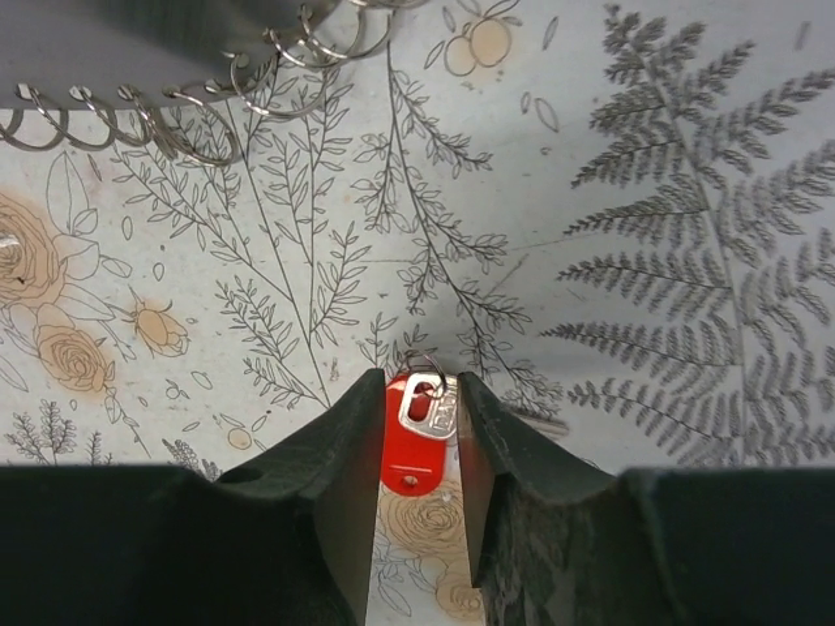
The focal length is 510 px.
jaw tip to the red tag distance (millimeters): 33
